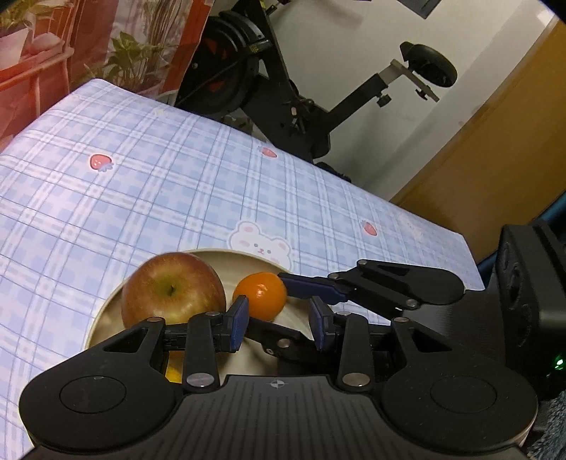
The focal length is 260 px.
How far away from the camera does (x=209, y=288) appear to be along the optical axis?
12.6cm

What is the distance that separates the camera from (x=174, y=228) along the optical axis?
0.202 metres

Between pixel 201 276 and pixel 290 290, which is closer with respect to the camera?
pixel 201 276

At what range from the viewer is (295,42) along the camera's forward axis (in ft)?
3.256

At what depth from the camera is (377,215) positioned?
375 mm

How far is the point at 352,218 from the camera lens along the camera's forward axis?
0.335 metres

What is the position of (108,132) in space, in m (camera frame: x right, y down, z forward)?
(-0.191, -0.115, 0.226)

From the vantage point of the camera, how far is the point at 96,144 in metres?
0.209

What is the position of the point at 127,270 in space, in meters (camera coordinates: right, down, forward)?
(-0.109, 0.024, 0.161)

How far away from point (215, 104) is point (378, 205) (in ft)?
2.950

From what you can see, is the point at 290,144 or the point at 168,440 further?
the point at 290,144

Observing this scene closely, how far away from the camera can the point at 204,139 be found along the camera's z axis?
29.1 centimetres

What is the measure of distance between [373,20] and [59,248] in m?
1.274

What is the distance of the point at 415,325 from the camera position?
0.084 meters

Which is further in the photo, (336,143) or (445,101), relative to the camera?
(336,143)

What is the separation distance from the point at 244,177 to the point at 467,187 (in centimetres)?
55.1

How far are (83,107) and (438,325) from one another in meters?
0.409

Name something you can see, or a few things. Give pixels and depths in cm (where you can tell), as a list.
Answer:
- mandarin [261,294]: 16.6 cm
- yellow fruit [172,371]
- apple [173,292]: 11.7 cm
- exercise bike [294,92]: 86.4 cm
- plate [106,308]
